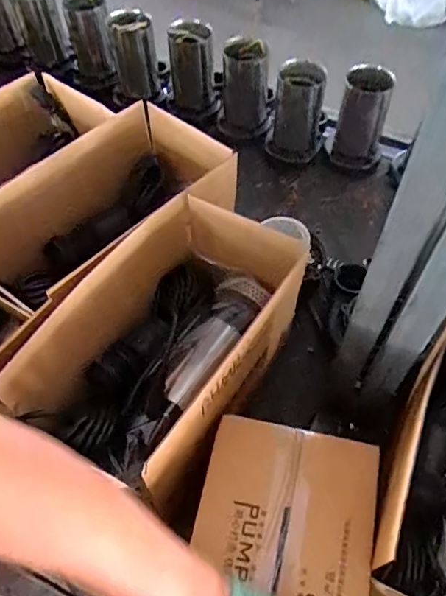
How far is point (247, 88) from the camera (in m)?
0.975
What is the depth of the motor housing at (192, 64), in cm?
105.0
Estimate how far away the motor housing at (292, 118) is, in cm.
95.9
